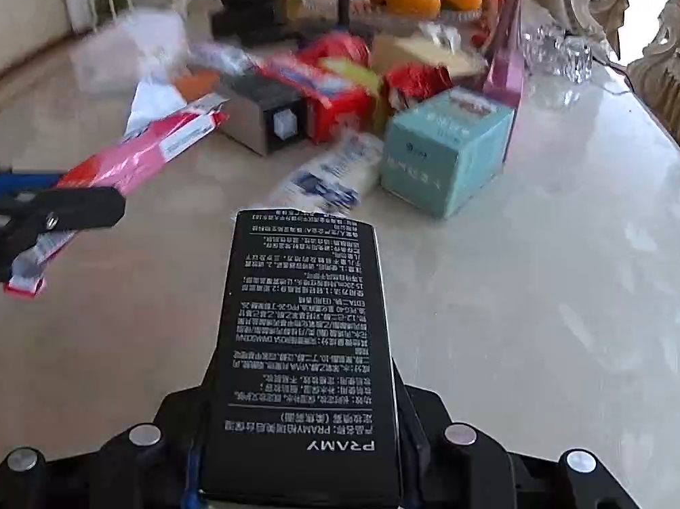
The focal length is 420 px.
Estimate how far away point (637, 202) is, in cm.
23.5
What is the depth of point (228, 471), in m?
0.072
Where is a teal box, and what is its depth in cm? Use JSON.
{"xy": [445, 148], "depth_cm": 20.1}
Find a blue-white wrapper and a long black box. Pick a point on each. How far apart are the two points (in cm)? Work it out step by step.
Blue-white wrapper: pixel (330, 179), depth ≈ 22.7 cm
Long black box: pixel (306, 341), depth ≈ 9.4 cm
Gap in the image plane ≈ 6.3 cm
Depth gap = 22.7 - 9.4 = 13.3 cm
Distance = sqrt(gap in the image plane^2 + depth gap^2) = sqrt(6.3^2 + 13.3^2) = 14.7 cm
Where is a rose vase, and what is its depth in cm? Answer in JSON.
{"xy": [513, 36], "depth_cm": 39.6}
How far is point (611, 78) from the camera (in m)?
0.447
